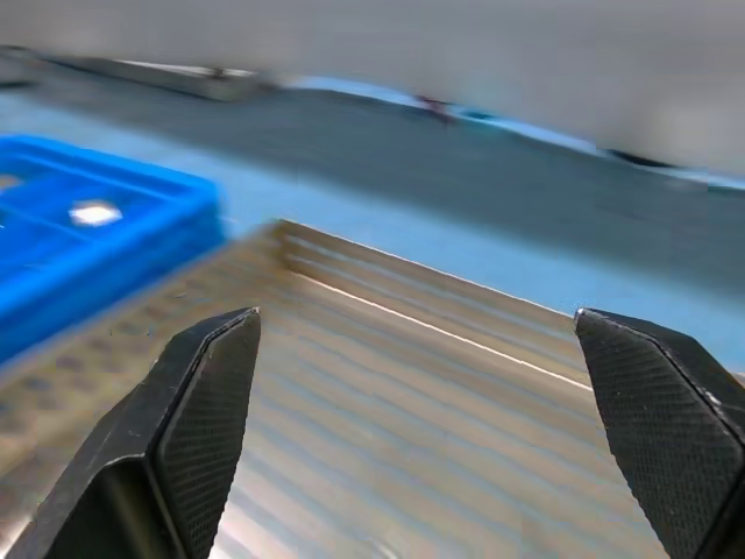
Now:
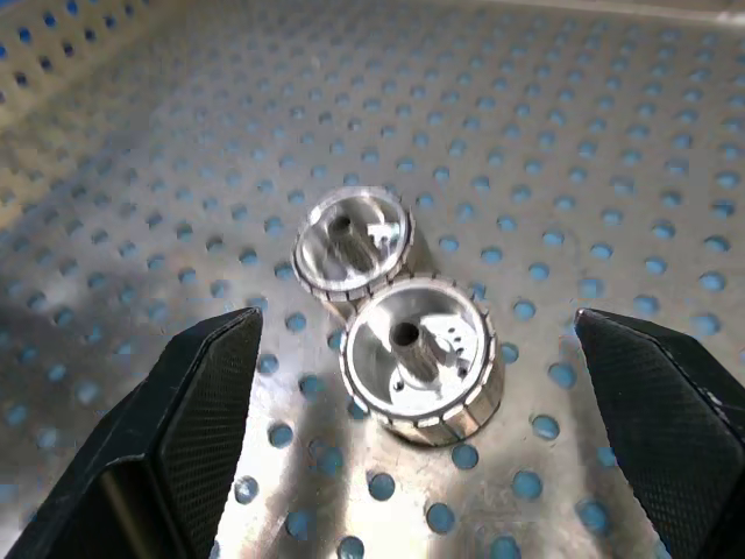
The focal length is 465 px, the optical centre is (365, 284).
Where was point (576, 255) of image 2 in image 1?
out of view
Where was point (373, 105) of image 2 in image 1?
[427, 535]
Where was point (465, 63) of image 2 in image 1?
[527, 483]
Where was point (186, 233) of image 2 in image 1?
out of view
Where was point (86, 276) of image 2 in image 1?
out of view
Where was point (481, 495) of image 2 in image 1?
out of view
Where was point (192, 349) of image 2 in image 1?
on the gripper
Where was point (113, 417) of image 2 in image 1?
on the gripper
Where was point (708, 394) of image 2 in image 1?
on the gripper
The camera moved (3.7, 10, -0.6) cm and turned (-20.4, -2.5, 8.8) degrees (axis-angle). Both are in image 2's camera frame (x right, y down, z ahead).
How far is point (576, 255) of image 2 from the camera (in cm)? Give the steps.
Match in image 1: out of view, so can't triangulate
Depth ≈ 14.3 cm
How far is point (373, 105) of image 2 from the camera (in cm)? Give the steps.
Match in image 1: (427, 535)
Lens distortion: small
Without the rotation = (427, 535) rotated by (20.4, 2.5, -8.8) degrees = (462, 338)
Shift in y = 338 - 105 = 233 px
Pixels from centre = 338 - 284 = 54 px
Depth = (focal length · move down - pixels from centre · move ahead) / shift = (465 · 10 - 54 · (-0.6)) / 233 = (4650 - (-32.4)) / 233 = 4682.4 / 233 = 20.1 cm
